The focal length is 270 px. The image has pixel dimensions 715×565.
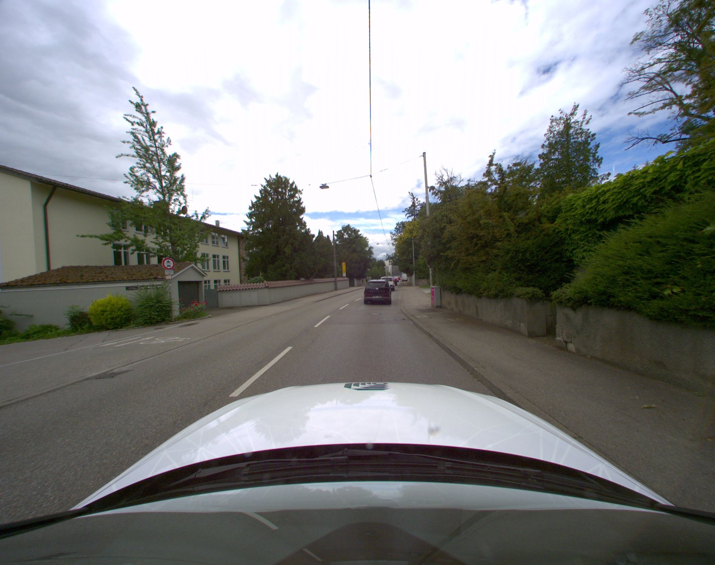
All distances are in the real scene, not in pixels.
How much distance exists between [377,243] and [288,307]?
27.1 meters

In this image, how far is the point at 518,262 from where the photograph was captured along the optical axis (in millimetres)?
6882

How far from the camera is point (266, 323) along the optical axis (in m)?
11.6

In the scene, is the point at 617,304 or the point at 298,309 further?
the point at 298,309

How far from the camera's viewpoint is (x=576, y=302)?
15.1ft

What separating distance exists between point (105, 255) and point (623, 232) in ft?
90.8

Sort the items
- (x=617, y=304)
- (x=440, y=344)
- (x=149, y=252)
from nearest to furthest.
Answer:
1. (x=617, y=304)
2. (x=440, y=344)
3. (x=149, y=252)

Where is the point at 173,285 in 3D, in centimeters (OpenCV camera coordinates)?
(-1035, 22, 1468)

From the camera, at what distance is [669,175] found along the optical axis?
4234 millimetres

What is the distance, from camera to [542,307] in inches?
258

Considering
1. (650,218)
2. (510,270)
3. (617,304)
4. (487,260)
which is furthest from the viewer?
(487,260)

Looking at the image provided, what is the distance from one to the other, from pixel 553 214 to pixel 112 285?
60.2ft

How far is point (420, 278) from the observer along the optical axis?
46.3 m

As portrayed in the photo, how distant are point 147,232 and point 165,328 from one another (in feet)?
41.5

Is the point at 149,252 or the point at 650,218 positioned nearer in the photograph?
the point at 650,218

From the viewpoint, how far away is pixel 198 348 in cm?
735

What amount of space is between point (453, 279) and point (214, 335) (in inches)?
359

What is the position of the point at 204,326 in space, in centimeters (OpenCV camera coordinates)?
(-687, 195, 1161)

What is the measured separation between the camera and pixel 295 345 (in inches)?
266

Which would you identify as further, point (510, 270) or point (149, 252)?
point (149, 252)

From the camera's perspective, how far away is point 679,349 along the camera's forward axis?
10.4 feet

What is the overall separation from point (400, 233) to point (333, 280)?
1925 centimetres

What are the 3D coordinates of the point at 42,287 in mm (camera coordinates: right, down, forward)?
(-14643, 279, 12251)
